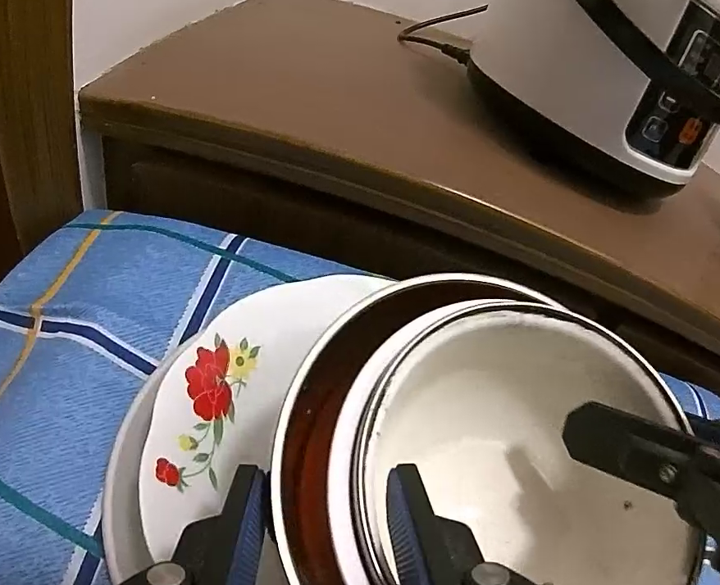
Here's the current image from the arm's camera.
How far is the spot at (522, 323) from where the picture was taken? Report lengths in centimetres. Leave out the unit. 13.2
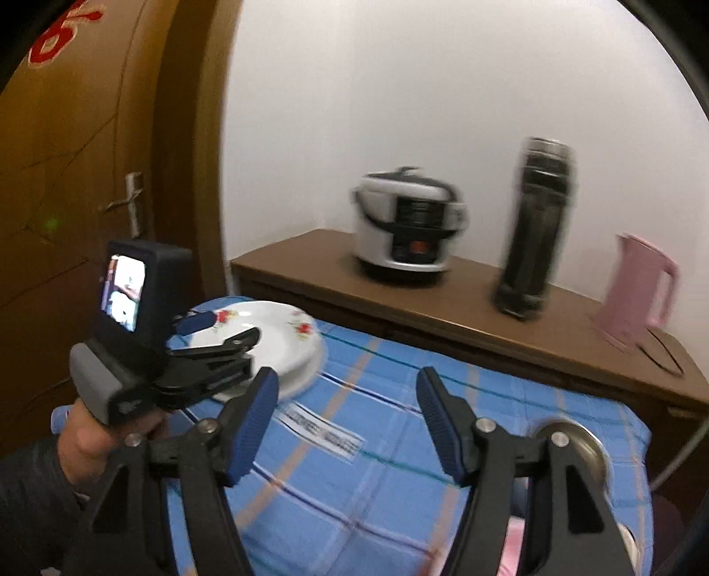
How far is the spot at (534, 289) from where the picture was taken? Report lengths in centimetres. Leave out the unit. 39.0
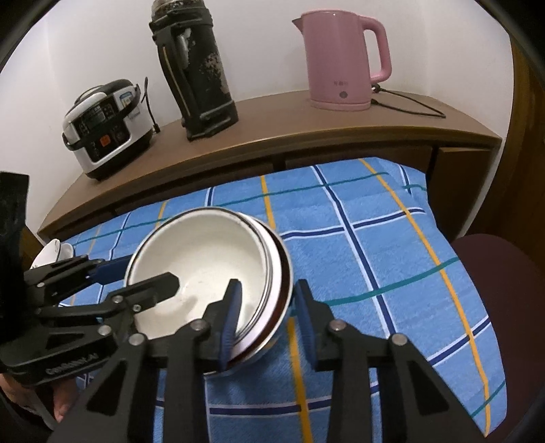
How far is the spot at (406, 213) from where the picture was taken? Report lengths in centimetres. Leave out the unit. 20.0
